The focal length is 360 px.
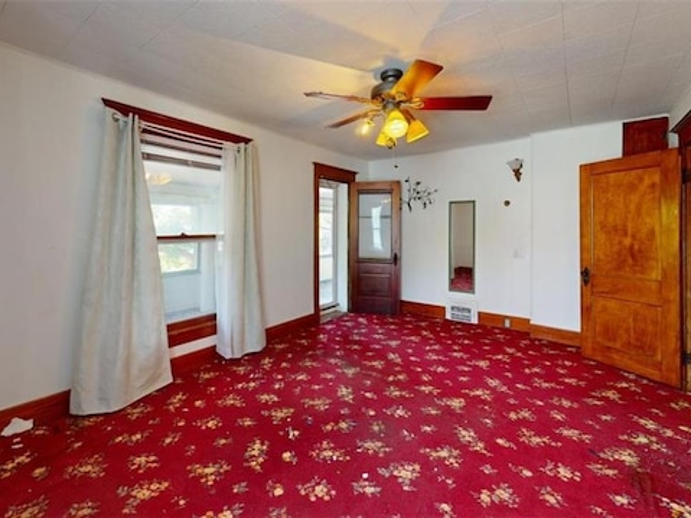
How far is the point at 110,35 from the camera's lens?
2077mm

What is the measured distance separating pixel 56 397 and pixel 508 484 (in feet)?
9.58

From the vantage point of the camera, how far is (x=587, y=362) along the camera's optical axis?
372cm

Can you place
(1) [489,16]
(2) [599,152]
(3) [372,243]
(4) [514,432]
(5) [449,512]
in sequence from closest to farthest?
(5) [449,512] < (1) [489,16] < (4) [514,432] < (2) [599,152] < (3) [372,243]

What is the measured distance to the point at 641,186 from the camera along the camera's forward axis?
3433 millimetres

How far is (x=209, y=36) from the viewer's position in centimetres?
213

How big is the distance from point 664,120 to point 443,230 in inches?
99.5

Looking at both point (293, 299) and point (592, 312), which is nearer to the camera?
point (592, 312)

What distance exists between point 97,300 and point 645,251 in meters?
4.58

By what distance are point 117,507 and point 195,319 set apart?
76.8 inches

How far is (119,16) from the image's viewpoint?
1.90 meters

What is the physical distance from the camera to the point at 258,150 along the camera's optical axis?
13.1 feet

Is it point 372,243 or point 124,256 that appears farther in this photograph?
point 372,243

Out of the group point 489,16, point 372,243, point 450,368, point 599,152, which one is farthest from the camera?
point 372,243

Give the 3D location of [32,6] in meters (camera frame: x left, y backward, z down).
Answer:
(1.67, -1.79, -1.34)

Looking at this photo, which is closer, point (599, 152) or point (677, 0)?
point (677, 0)

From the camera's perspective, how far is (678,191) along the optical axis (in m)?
3.21

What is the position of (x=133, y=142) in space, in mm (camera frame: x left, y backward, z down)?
(1670, -2694, -915)

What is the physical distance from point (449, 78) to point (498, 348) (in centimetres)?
284

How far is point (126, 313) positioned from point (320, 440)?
172 centimetres

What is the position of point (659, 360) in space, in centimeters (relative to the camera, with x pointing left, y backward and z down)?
(-266, -328, 86)

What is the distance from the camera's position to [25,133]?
2237mm

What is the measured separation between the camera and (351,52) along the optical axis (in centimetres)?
231
